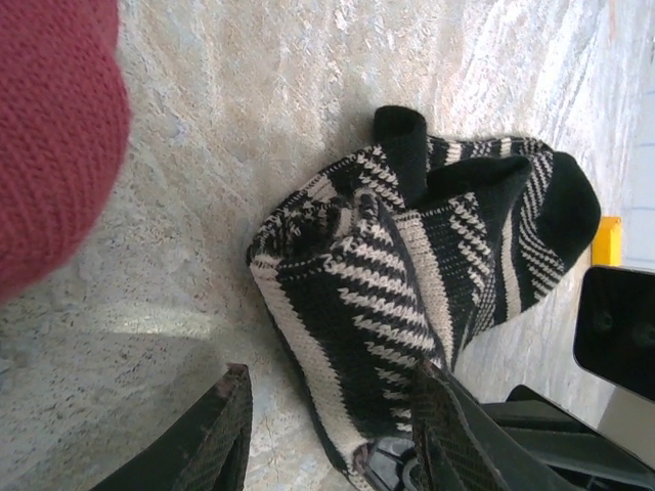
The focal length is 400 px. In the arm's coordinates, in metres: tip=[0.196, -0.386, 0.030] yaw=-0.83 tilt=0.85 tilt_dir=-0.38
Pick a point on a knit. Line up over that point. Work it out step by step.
Knit: at (64, 112)
Where the gripper would land: (313, 376)
Error right in the picture: about -0.051 m
Error up in the picture: about 0.057 m
Picture right, in the arm's axes = (cos(yaw), sin(yaw)) = (cos(-0.83), sin(-0.83)) = (0.675, -0.738)
Picture up, in the arm's axes = (-sin(yaw), cos(yaw)) = (0.738, 0.675)
Move = error right * picture right + error up * picture up = -0.051 * (0.675, -0.738) + 0.057 * (0.738, 0.675) = (0.008, 0.076) m
New position = tip + move = (0.196, -0.386) + (0.008, 0.076) = (0.204, -0.310) m
Distance to move = sqrt(0.008^2 + 0.076^2) = 0.076 m
Lined up before moving (within 0.02 m)? 0.076 >= 0.02, so no
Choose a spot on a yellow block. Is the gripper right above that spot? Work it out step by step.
Yellow block: at (606, 246)
Where the gripper would land: (313, 376)
Error right in the picture: about 0.327 m
Error up in the picture: about -0.004 m
Picture right, in the arm's axes = (cos(yaw), sin(yaw)) = (cos(-0.83), sin(-0.83)) = (0.675, -0.738)
Picture up, in the arm's axes = (-sin(yaw), cos(yaw)) = (0.738, 0.675)
Move = error right * picture right + error up * picture up = 0.327 * (0.675, -0.738) + (-0.004) * (0.738, 0.675) = (0.218, -0.244) m
New position = tip + move = (0.196, -0.386) + (0.218, -0.244) = (0.414, -0.630) m
Distance to move = sqrt(0.218^2 + (-0.244)^2) = 0.327 m
Lined up (within 0.02 m)? 0.327 >= 0.02, so no
